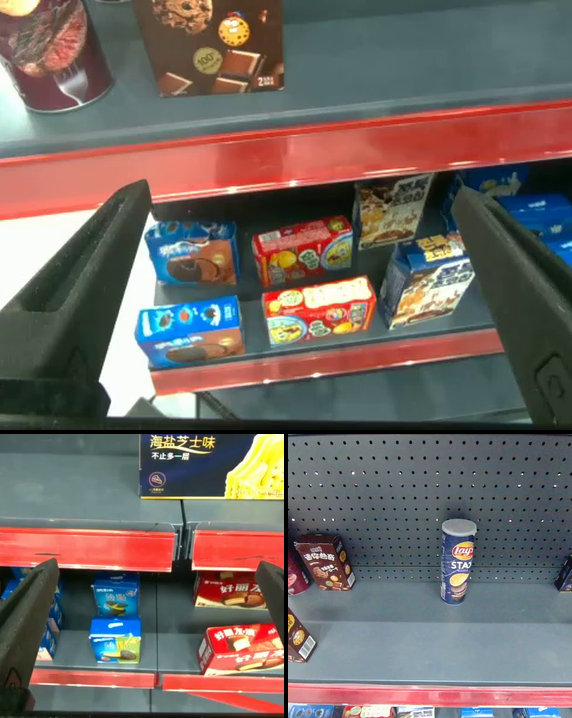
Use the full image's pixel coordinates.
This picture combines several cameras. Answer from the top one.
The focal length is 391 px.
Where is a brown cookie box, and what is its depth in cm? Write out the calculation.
Position in the image: (209, 46)
Opposite edges: (145, 48), (282, 48)
Size in pixels = 282 - 145 = 137 px
Actual size ≈ 8.7 cm
Depth = focal length · actual size / size in pixels = 391 · 8.7 / 137 = 24.8 cm
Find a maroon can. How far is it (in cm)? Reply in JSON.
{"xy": [42, 50], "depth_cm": 23.2}
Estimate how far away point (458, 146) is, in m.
0.264
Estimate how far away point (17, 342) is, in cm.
7.2
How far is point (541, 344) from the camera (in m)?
0.086
